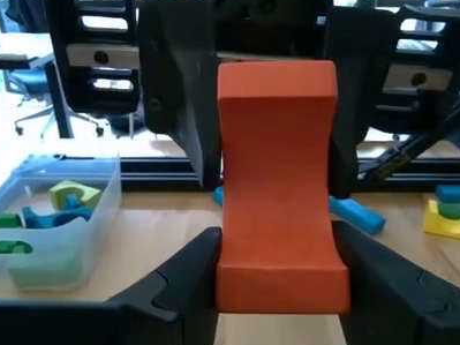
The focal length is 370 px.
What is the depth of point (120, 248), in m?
0.427
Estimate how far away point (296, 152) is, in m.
0.100
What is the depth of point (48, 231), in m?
0.329
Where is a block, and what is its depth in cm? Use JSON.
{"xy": [277, 185], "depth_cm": 10.1}
